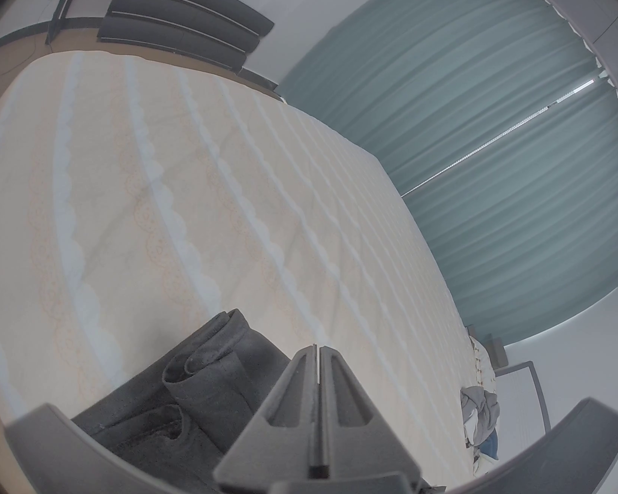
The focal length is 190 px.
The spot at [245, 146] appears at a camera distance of 24cm.
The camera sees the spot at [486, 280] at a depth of 122cm.
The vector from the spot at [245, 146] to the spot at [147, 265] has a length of 20cm.
